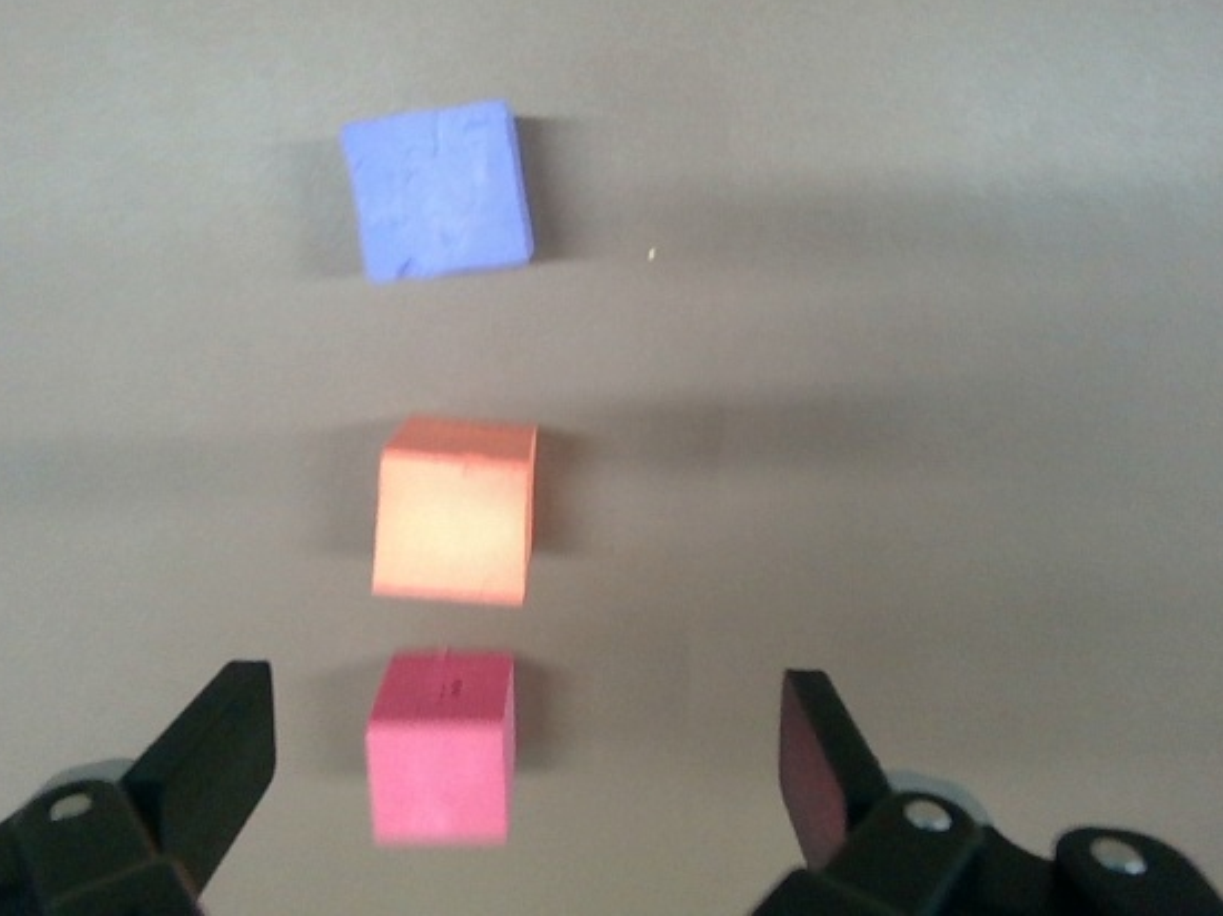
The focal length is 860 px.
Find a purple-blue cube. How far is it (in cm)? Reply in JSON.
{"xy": [439, 194], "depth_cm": 31.5}
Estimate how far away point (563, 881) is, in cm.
45.7
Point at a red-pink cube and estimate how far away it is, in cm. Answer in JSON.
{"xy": [439, 737], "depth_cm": 37.4}
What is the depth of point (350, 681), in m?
0.429
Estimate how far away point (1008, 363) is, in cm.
39.3
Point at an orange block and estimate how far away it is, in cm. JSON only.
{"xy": [454, 476], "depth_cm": 34.3}
